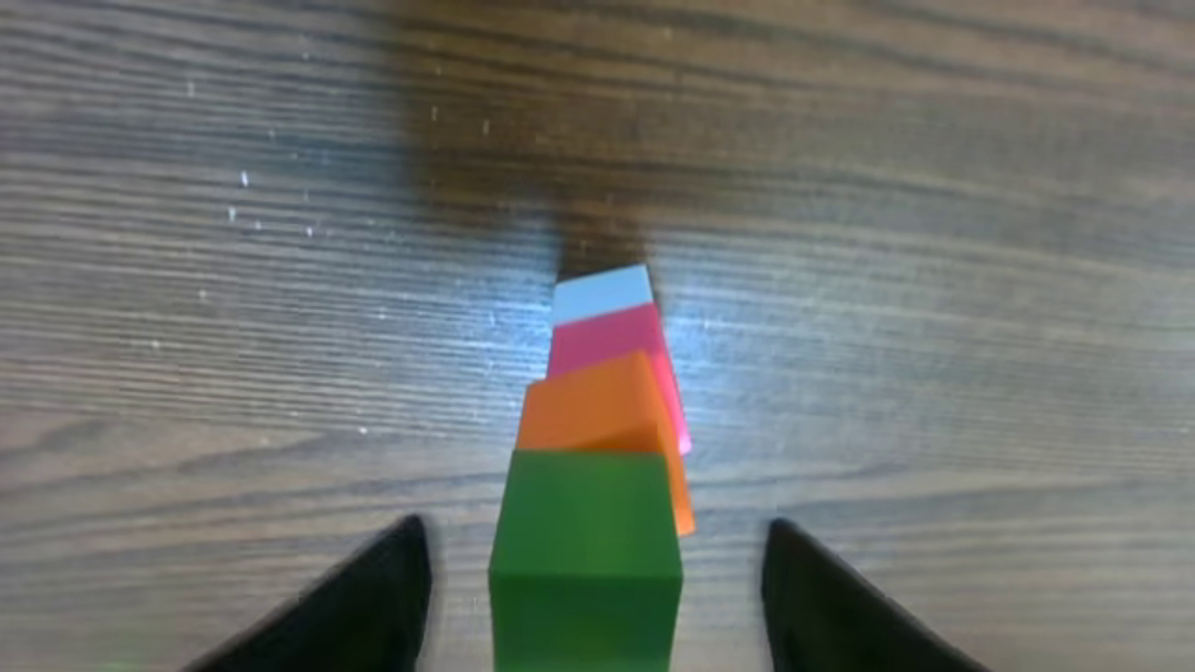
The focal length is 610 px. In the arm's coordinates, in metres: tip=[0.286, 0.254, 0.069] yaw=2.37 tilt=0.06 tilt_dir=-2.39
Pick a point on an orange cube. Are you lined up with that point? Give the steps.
Orange cube: at (594, 415)
Where the gripper would land: (596, 529)
Offset right in the image ≈ 0.000 m
Offset up in the image ≈ 0.011 m
Image right, in the arm's axes = (cos(yaw), sin(yaw)) = (cos(2.37), sin(2.37)) = (-0.717, 0.697)
Image up, in the arm's axes = (-sin(yaw), cos(yaw)) = (-0.697, -0.717)
Move = offset right * image right + offset up * image up = 0.000 * (-0.717, 0.697) + 0.011 * (-0.697, -0.717) = (-0.008, -0.008) m
Target = tip + move = (0.286, 0.254) + (-0.008, -0.008) = (0.278, 0.246) m
Length of the move = sqrt((-0.008)^2 + (-0.008)^2) = 0.011 m
Lined up (within 0.02 m)? 0.011 < 0.02, so yes
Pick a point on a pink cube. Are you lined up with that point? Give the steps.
Pink cube: at (607, 340)
Where the gripper would land: (596, 529)
Offset right in the image ≈ 0.002 m
Offset up in the image ≈ 0.012 m
Image right, in the arm's axes = (cos(yaw), sin(yaw)) = (cos(2.37), sin(2.37)) = (-0.717, 0.697)
Image up, in the arm's axes = (-sin(yaw), cos(yaw)) = (-0.697, -0.717)
Move = offset right * image right + offset up * image up = 0.002 * (-0.717, 0.697) + 0.012 * (-0.697, -0.717) = (-0.010, -0.007) m
Target = tip + move = (0.286, 0.254) + (-0.010, -0.007) = (0.276, 0.247) m
Length of the move = sqrt((-0.010)^2 + (-0.007)^2) = 0.012 m
Lined up (within 0.02 m)? 0.012 < 0.02, so yes
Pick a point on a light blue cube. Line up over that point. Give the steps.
Light blue cube: at (602, 295)
Where the gripper would land: (596, 529)
Offset right in the image ≈ 0.000 m
Offset up in the image ≈ 0.014 m
Image right, in the arm's axes = (cos(yaw), sin(yaw)) = (cos(2.37), sin(2.37)) = (-0.717, 0.697)
Image up, in the arm's axes = (-sin(yaw), cos(yaw)) = (-0.697, -0.717)
Move = offset right * image right + offset up * image up = 0.000 * (-0.717, 0.697) + 0.014 * (-0.697, -0.717) = (-0.010, -0.010) m
Target = tip + move = (0.286, 0.254) + (-0.010, -0.010) = (0.276, 0.244) m
Length of the move = sqrt((-0.010)^2 + (-0.010)^2) = 0.014 m
Already lined up (within 0.02 m)? 0.014 < 0.02, so yes
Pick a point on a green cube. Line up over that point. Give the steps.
Green cube: at (583, 549)
Where the gripper would land: (596, 529)
Offset right in the image ≈ -0.001 m
Offset up in the image ≈ 0.010 m (measured in the arm's xy plane; from this camera angle, the point appears below the landing spot)
Image right, in the arm's axes = (cos(yaw), sin(yaw)) = (cos(2.37), sin(2.37)) = (-0.717, 0.697)
Image up, in the arm's axes = (-sin(yaw), cos(yaw)) = (-0.697, -0.717)
Move = offset right * image right + offset up * image up = -0.001 * (-0.717, 0.697) + 0.010 * (-0.697, -0.717) = (-0.006, -0.008) m
Target = tip + move = (0.286, 0.254) + (-0.006, -0.008) = (0.280, 0.246) m
Length of the move = sqrt((-0.006)^2 + (-0.008)^2) = 0.010 m
Already lined up (within 0.02 m)? 0.010 < 0.02, so yes
